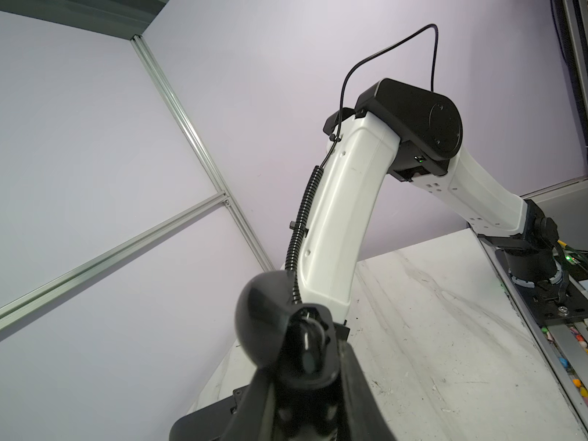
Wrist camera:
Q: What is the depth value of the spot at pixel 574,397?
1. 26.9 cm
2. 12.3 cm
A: 1.
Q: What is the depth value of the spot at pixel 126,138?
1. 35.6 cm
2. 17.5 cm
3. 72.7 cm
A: 3.
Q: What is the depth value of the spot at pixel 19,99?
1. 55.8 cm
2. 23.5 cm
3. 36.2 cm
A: 1.
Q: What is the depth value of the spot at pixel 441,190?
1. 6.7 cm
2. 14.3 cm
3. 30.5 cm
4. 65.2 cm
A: 3.
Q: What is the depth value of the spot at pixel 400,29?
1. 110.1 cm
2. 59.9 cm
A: 2.
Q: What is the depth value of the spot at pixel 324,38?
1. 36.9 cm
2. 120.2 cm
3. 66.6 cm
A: 3.
